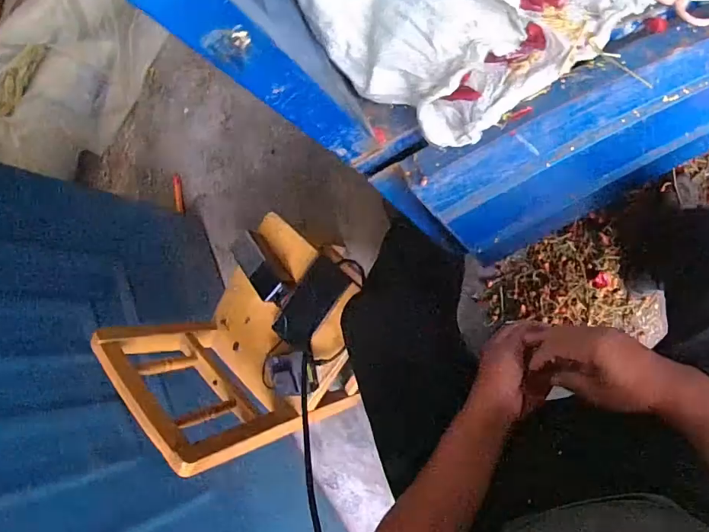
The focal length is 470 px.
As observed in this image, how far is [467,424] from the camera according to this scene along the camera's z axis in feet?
1.548

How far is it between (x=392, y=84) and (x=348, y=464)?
0.936m

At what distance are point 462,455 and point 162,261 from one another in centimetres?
93.1

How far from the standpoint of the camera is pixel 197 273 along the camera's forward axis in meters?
1.143

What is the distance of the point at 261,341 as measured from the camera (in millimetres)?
844

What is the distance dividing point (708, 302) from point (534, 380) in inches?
8.86

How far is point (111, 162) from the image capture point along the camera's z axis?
1626mm

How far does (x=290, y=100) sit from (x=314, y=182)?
84.3 cm

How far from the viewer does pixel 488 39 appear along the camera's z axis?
39.8cm

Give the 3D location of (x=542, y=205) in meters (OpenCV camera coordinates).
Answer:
(0.254, -0.084, 0.596)

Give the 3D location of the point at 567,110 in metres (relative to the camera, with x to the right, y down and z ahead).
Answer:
(0.207, -0.163, 0.420)

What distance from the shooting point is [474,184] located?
48.8 centimetres

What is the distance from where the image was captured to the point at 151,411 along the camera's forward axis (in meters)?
0.591

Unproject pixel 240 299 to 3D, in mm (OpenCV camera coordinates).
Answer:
(-218, 59, 862)

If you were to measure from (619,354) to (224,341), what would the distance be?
67.9 centimetres

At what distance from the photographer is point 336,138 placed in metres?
0.427

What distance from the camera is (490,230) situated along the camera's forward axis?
61.8cm
